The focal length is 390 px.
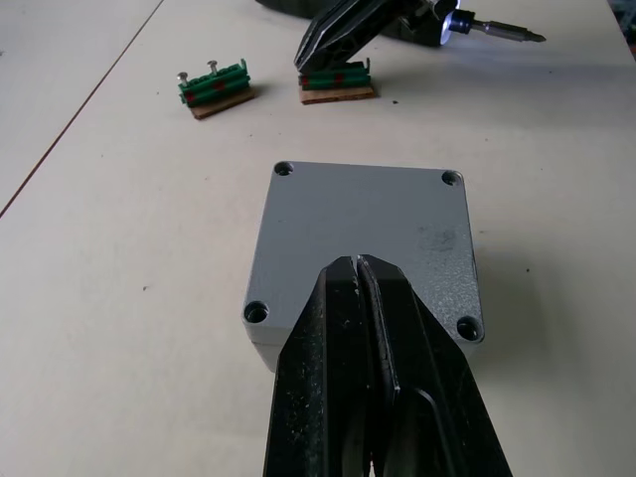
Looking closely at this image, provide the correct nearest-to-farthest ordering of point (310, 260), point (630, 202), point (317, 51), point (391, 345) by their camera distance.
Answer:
1. point (391, 345)
2. point (310, 260)
3. point (630, 202)
4. point (317, 51)

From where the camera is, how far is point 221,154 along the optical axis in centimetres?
24.1

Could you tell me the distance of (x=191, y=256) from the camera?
201 mm

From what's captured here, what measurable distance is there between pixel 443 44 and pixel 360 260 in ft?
0.88

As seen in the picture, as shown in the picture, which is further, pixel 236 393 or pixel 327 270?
pixel 236 393

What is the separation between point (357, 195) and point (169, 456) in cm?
12.4

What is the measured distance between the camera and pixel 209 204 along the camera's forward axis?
22.0 centimetres

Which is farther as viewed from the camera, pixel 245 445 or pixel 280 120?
pixel 280 120

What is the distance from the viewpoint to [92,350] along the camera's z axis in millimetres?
174

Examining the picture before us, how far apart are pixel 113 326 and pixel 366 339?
15.7 centimetres

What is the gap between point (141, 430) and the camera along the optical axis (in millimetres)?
154

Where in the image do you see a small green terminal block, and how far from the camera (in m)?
(336,79), 0.261 m

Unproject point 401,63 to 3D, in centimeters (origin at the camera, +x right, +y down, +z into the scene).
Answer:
(6.2, -12.8, 28.6)

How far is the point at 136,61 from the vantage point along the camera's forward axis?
0.975 feet

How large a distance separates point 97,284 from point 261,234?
106mm

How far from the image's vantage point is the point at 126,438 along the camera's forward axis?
0.15 m

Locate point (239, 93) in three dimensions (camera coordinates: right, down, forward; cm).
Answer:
(-5.3, -9.8, 26.6)

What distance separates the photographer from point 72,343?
17.6 centimetres
